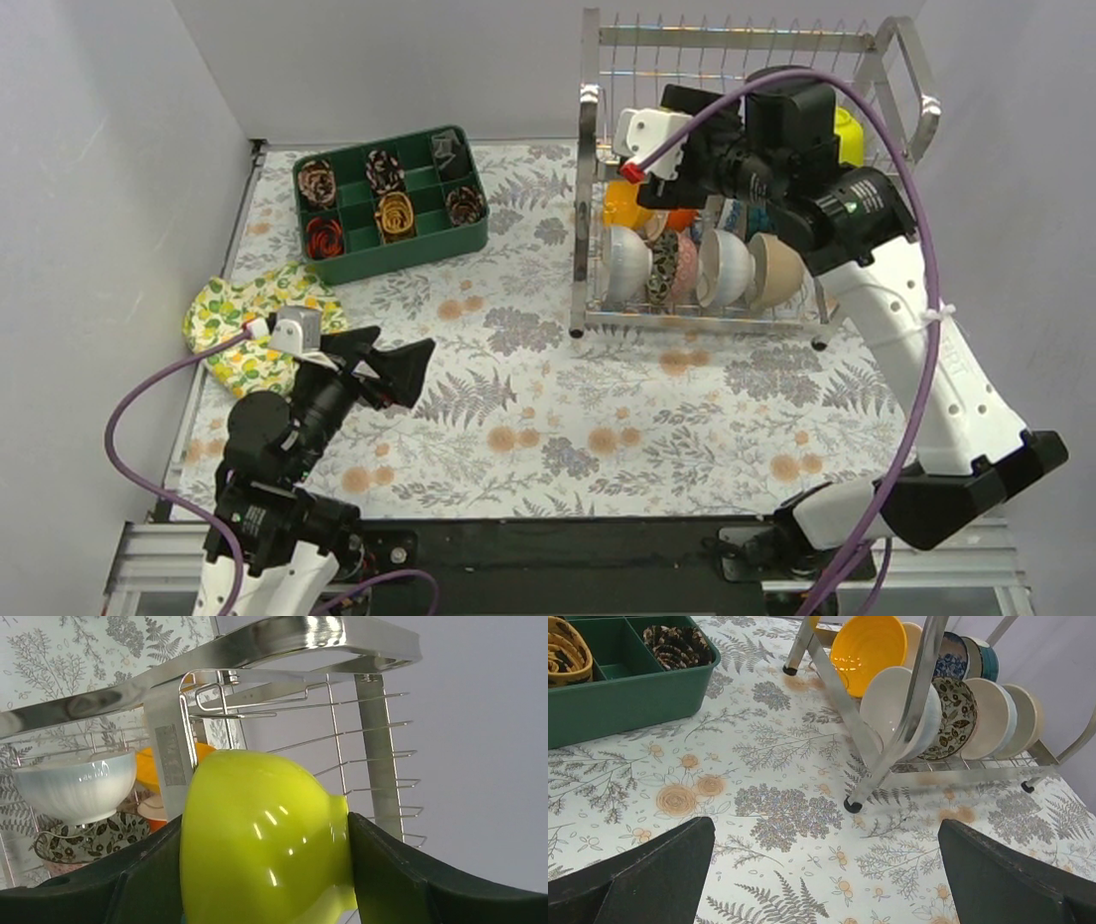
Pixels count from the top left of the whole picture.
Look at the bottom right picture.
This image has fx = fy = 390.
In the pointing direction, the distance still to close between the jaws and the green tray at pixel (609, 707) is 8 in.
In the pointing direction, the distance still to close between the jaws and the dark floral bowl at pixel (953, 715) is 12 in.
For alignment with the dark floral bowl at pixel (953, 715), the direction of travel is right.
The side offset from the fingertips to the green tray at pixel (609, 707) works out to 9 in to the left.
